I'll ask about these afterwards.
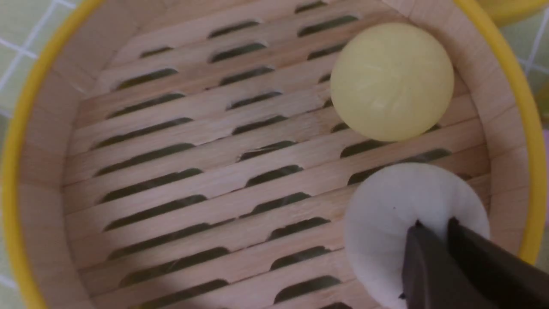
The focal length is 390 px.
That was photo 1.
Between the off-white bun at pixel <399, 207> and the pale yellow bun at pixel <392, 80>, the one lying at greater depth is the pale yellow bun.
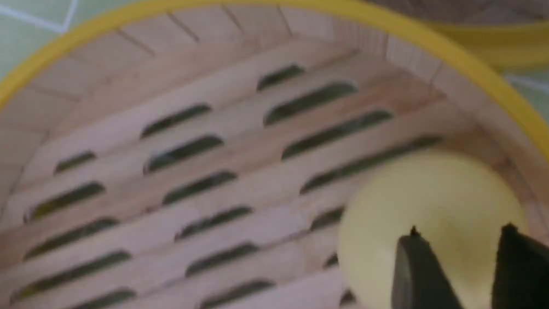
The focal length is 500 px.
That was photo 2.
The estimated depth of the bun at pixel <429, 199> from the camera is 140 mm.
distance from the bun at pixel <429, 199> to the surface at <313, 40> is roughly 72 mm
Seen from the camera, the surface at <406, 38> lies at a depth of 148 mm.
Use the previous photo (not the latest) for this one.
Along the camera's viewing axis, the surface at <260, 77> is 207 mm out.
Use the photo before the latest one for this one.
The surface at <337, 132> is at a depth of 199 mm.
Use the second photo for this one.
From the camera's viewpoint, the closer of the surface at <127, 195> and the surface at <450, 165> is the surface at <450, 165>.
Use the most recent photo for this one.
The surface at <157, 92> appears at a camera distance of 186 mm.
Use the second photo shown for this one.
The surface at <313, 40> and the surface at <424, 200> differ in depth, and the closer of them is the surface at <424, 200>.
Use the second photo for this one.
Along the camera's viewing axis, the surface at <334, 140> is 177 mm out.
